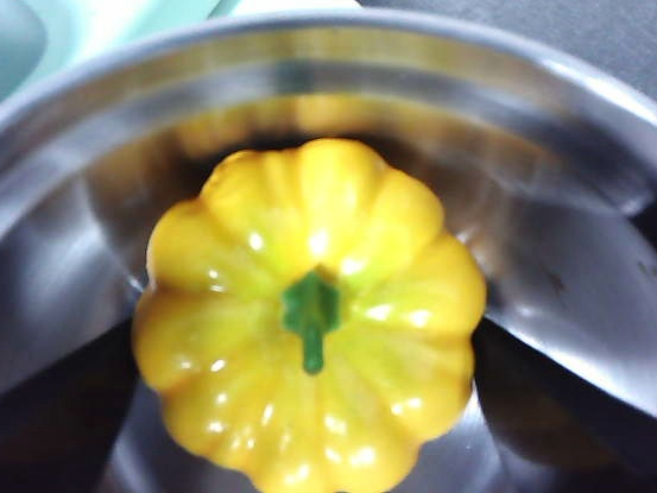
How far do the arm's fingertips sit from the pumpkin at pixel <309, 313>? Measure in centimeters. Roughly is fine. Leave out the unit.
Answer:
3
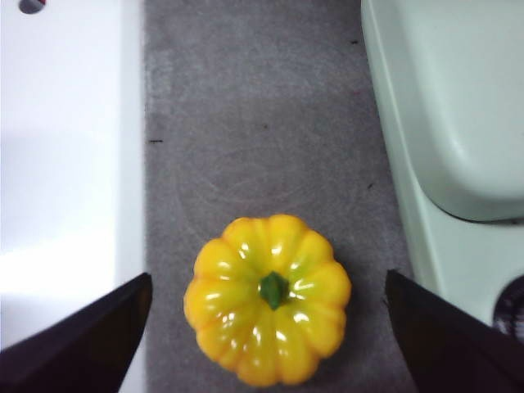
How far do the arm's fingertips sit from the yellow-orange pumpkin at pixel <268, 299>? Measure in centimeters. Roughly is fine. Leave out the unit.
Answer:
4
